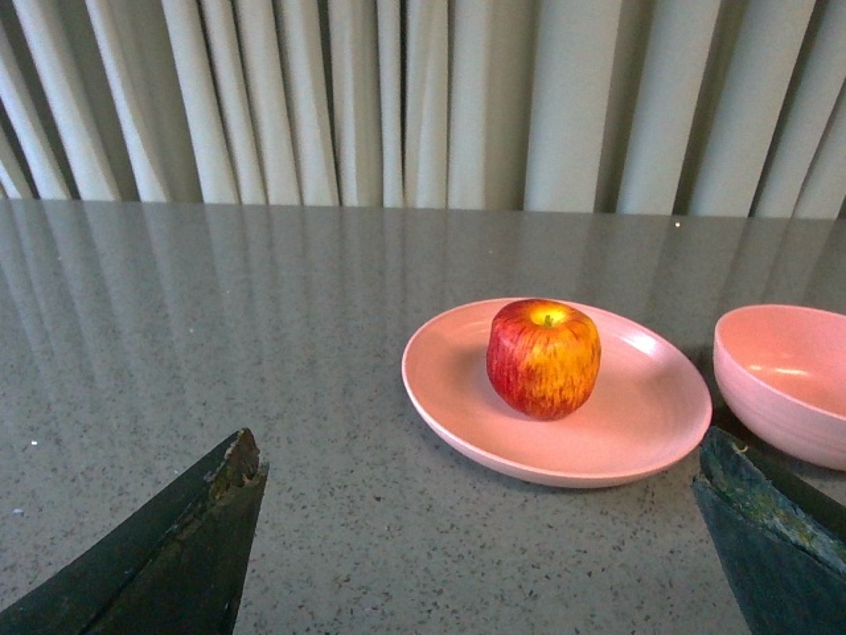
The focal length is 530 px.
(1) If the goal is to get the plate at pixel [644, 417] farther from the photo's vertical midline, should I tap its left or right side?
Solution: left
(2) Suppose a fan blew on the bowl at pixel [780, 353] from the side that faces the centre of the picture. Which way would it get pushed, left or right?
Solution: right
